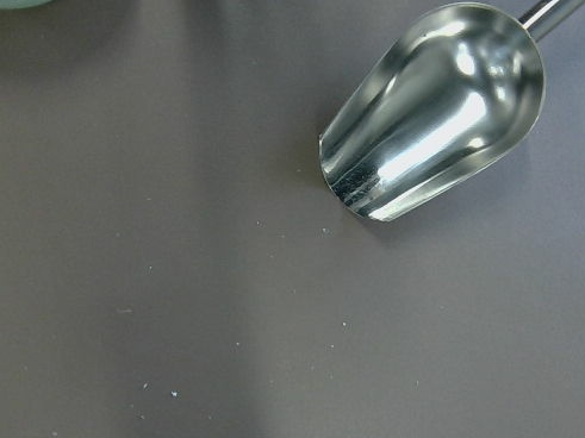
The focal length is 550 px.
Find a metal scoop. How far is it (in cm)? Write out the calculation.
Pixel: (453, 95)
Edge pixels: (419, 19), (532, 126)
Span in the image = √((532 - 419)² + (126 - 19)²) = 156 px
Physical span ≈ 9.4 cm
Depth = focal length · physical span / span in the image = 550 · 9.4 / 156 = 33.1 cm
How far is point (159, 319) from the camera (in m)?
0.358
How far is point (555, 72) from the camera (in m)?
0.373
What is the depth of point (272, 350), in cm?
35.9
